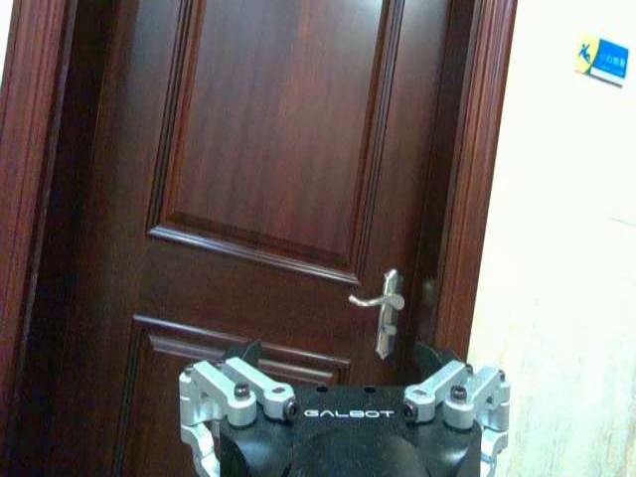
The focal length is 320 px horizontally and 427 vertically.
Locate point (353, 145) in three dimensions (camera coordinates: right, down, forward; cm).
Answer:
(6.8, -15.6, 68.9)

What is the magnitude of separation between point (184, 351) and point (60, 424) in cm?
24.2

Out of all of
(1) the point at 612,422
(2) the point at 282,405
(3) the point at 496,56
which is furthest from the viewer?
(1) the point at 612,422

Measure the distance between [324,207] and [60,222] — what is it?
0.474 meters

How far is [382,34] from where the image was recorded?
69.3cm

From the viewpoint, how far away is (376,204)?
0.698 meters

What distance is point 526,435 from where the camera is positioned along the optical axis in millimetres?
647

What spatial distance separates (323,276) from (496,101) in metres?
0.423

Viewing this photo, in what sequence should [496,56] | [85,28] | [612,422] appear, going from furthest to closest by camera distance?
[612,422], [496,56], [85,28]

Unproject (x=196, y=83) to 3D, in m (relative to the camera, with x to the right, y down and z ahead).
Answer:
(-0.247, -0.236, 0.634)

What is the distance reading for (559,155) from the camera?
0.646m

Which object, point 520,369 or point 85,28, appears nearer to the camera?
point 85,28

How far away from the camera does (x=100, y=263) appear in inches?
24.13

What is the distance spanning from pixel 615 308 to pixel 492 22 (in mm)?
512

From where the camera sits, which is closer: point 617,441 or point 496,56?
point 496,56

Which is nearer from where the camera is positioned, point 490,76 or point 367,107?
point 490,76

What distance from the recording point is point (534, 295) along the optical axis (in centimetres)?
64.4

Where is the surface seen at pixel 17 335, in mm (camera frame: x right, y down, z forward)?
(-486, 110, 514)

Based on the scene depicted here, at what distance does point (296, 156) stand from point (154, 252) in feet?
1.037

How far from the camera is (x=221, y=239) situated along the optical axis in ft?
2.138

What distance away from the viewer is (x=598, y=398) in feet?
2.188

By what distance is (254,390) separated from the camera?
0.147 metres

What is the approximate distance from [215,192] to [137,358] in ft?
0.943
